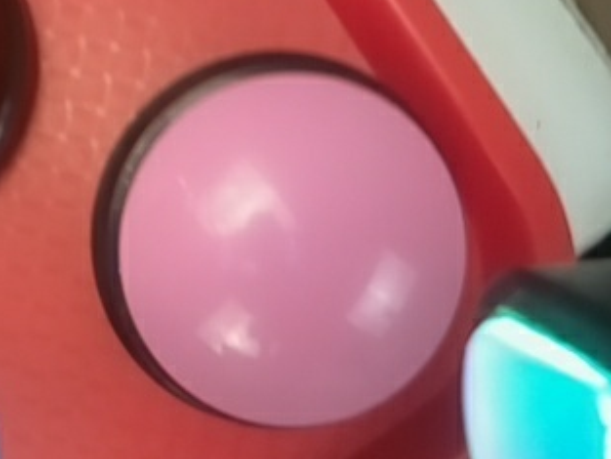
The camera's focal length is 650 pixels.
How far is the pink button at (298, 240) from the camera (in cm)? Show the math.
Actual span: about 7.6 cm
Edges: (96, 240), (465, 240)
Span in the image = 465 - 96 = 369 px
Distance = focal length * actual span / span in the image = 650 * 7.6 / 369 = 13.4 cm
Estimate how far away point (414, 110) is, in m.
0.160
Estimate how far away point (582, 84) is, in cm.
17.7
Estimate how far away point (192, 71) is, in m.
0.165
